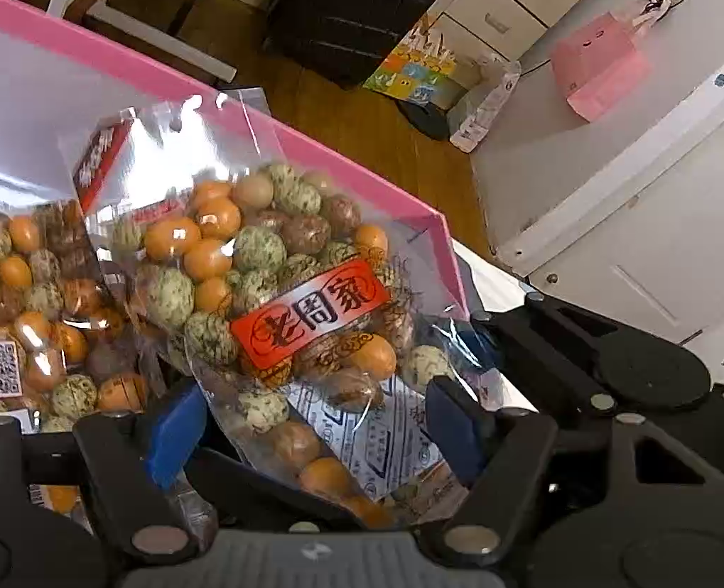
Operator: Not the pixel distance, the real one: how far is the pink box located at (35,23) from the red label located at (284,313)? Report lengths in inches. Format: JSON
Robot: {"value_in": 6.3}
Operator: What is the depth value of the point at (607,444)? Report lengths in inches. Format: JSON
Robot: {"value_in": 3.4}
Operator: In this image, which is closer: the red label located at (284,313) or the pink box located at (35,23)? Format: JSON
Robot: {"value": "red label"}
Operator: The point at (609,190) vs the point at (575,381): is the first one nearer the camera? Format: JSON
Robot: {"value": false}
Operator: How far apart are the point at (609,190) and the point at (673,113) in real space, point to point? Report lengths in inches. Format: JSON
Robot: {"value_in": 10.7}
Operator: Give the depth of the point at (673,113) relative to the camera. Report lengths in inches. Format: JSON
Robot: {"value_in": 42.0}
Operator: Need depth of the point at (435,55) from the camera. Report lengths in inches. Format: JSON
Robot: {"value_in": 58.8}
Operator: Tell me the distance between the camera and the point at (441,28). Report lengths in inches. Format: JSON
Robot: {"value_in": 59.1}
